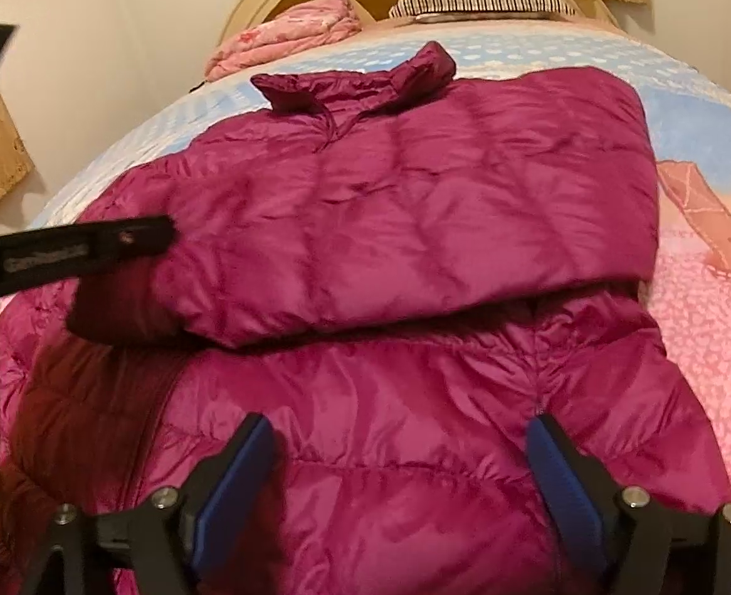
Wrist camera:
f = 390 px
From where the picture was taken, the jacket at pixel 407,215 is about 153 millimeters away.
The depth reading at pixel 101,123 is 1563 millimeters.
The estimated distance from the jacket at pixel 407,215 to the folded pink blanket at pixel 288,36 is 1370 millimeters.
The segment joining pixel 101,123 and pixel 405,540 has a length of 2309 millimeters.
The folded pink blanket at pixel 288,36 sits 1135 millimeters from the camera.
